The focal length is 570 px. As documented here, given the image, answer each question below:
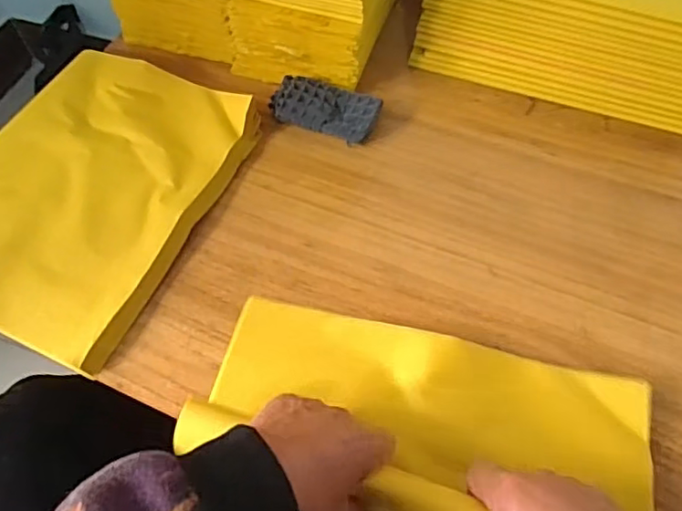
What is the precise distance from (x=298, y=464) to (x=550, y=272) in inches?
11.40

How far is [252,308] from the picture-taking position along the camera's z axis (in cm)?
47.9

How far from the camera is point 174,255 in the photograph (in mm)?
505

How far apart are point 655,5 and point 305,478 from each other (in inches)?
19.73

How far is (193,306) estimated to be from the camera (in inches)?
19.28

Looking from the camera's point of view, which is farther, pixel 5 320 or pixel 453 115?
pixel 453 115

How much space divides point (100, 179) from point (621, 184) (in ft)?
1.615

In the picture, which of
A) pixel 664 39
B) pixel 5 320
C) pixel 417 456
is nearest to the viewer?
pixel 417 456

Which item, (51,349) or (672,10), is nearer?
(51,349)

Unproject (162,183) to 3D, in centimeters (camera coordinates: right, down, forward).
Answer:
(-16.6, -6.7, 52.7)

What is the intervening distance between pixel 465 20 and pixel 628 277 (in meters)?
0.295

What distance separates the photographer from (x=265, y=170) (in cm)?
55.6

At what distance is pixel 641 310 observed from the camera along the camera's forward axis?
48.4cm

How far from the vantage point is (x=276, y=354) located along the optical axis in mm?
456

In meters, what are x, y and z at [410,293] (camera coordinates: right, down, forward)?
(0.059, 0.031, 0.493)

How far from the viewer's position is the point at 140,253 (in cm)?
49.2

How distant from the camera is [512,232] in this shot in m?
0.523

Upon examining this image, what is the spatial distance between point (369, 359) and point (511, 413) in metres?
0.110

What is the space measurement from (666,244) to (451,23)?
29.6cm

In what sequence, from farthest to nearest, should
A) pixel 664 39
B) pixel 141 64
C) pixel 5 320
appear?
pixel 141 64, pixel 664 39, pixel 5 320

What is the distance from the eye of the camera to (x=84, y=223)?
50.4 centimetres

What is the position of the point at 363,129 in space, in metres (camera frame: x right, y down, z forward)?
(0.023, -0.126, 0.558)

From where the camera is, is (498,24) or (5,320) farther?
(498,24)
